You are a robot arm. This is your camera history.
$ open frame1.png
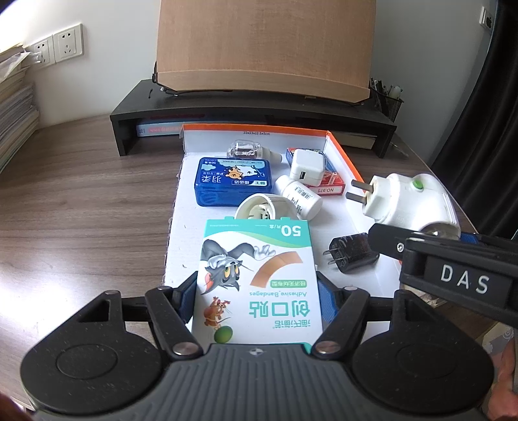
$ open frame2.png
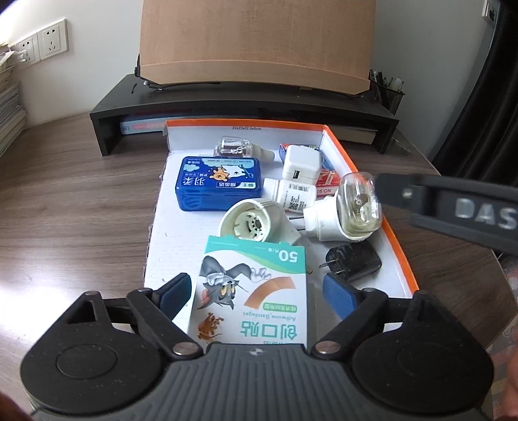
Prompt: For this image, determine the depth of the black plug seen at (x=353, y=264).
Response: 207 mm

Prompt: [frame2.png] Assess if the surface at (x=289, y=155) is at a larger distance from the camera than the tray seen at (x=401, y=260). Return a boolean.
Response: true

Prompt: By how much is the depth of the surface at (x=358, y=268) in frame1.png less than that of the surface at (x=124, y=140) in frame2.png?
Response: 95 mm

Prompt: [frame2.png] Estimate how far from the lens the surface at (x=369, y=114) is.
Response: 334 mm

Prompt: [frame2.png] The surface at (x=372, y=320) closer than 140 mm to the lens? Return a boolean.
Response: true

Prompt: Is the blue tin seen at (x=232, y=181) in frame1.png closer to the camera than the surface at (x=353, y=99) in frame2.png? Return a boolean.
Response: true

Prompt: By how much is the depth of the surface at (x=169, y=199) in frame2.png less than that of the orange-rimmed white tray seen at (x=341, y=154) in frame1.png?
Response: 57 mm

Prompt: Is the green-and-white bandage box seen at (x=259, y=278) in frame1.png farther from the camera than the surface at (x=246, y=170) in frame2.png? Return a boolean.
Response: false

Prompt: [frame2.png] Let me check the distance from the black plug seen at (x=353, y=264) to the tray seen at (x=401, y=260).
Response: 46 mm

